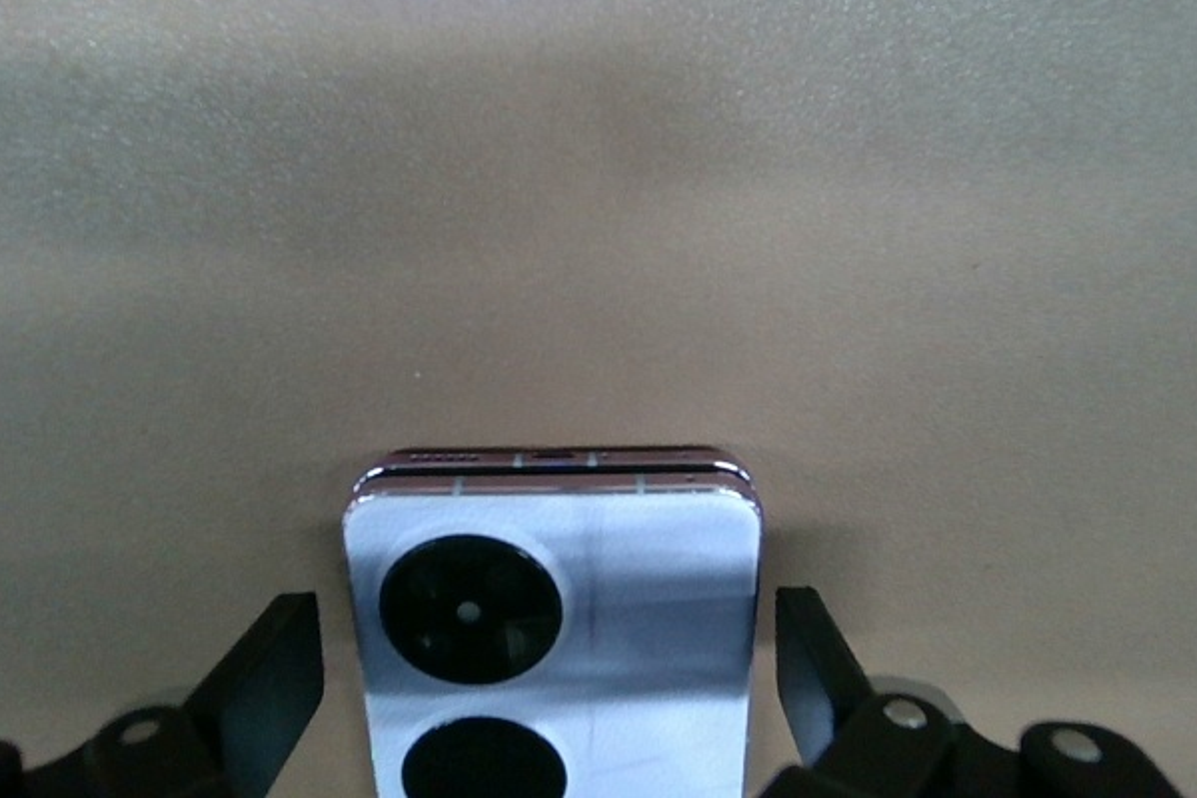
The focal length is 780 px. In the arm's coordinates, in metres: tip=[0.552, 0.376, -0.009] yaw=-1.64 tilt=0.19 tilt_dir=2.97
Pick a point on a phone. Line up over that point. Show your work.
Phone: pixel (552, 599)
Where the gripper would land: (549, 602)
Offset right in the picture ≈ 0.003 m
Offset up in the picture ≈ 0.021 m
Picture right, in the arm's axes = (cos(yaw), sin(yaw)) = (cos(-1.64), sin(-1.64)) = (-0.069, -0.998)
Picture up, in the arm's axes = (-sin(yaw), cos(yaw)) = (0.998, -0.069)
Move = offset right * picture right + offset up * picture up = 0.003 * (-0.069, -0.998) + 0.021 * (0.998, -0.069) = (0.021, -0.004) m
Goal = tip + move = (0.552, 0.376) + (0.021, -0.004) = (0.573, 0.372) m
Length of the move = sqrt(0.021^2 + (-0.004)^2) = 0.021 m
Lined up to begin with (within 0.02 m)? 0.021 >= 0.02, so no
